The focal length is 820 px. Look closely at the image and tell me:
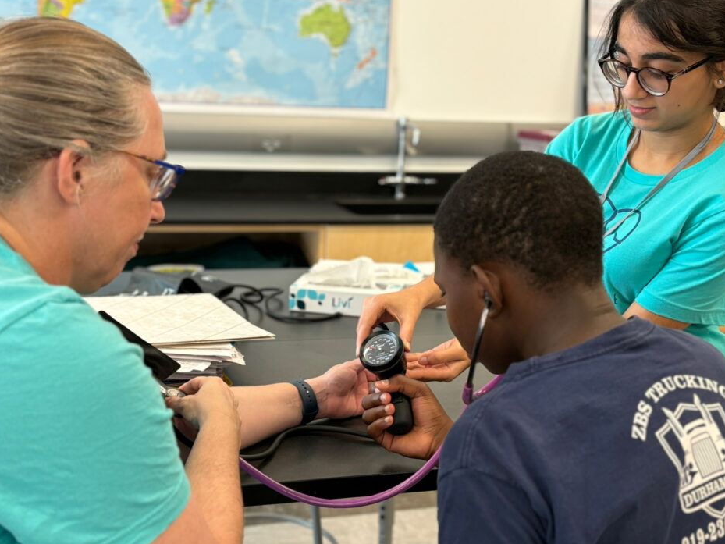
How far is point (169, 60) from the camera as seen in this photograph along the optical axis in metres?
3.33

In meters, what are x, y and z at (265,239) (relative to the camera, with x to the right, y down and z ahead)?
(-0.41, -0.14, 3.43)

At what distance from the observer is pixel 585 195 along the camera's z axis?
0.92 meters

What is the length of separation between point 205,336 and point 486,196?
70 cm

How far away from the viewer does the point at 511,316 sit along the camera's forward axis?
923mm

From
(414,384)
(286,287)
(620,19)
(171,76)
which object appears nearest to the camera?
(414,384)

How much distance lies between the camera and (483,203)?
35.6 inches

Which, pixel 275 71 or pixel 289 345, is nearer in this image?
pixel 289 345

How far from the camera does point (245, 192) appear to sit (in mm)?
3533

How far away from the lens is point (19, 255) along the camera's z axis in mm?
860

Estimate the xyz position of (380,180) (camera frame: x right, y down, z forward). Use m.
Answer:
(0.08, -0.40, 3.59)

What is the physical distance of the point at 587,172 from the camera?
1651 millimetres

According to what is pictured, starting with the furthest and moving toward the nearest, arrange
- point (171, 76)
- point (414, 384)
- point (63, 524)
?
point (171, 76)
point (414, 384)
point (63, 524)

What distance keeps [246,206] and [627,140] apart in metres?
1.96

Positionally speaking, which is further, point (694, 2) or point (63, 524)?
point (694, 2)

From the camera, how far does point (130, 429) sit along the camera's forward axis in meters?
0.79

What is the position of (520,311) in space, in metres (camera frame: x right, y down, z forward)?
(0.18, 0.04, 0.91)

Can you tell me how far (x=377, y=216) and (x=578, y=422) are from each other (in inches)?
96.9

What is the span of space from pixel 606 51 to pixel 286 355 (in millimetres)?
838

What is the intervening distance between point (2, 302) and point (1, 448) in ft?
0.45

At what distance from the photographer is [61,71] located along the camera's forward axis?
2.75 ft

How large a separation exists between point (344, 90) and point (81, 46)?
2.74 m

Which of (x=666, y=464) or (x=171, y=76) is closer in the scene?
(x=666, y=464)
